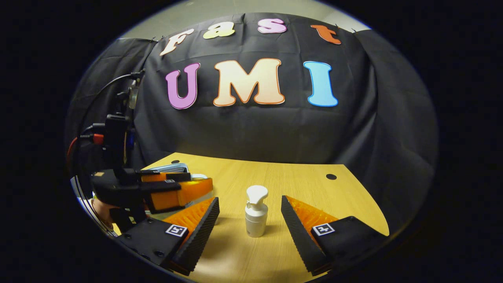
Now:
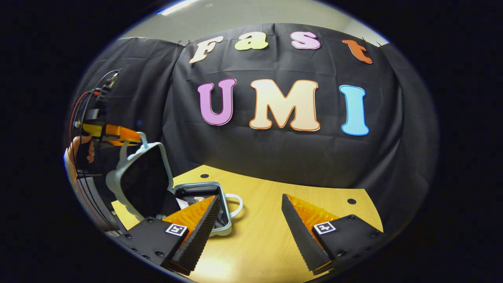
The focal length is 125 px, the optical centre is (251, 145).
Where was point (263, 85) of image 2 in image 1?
[226, 66]
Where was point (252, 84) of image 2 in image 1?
[216, 66]
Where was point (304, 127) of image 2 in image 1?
[268, 100]
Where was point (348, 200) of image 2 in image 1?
[327, 175]
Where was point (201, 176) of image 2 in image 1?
[172, 162]
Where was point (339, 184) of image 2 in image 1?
[315, 159]
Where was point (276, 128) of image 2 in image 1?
[240, 104]
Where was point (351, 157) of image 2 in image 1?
[323, 129]
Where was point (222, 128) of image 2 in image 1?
[189, 111]
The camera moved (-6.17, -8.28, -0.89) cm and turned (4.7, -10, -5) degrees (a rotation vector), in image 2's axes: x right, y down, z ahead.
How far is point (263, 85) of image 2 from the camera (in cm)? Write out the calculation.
Match in image 1: (226, 66)
Lens distortion: too large to triangulate
Depth by eye ≈ 62.7 cm
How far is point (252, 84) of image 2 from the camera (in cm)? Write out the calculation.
Match in image 1: (216, 66)
Lens distortion: too large to triangulate
Depth by eye ≈ 64.6 cm
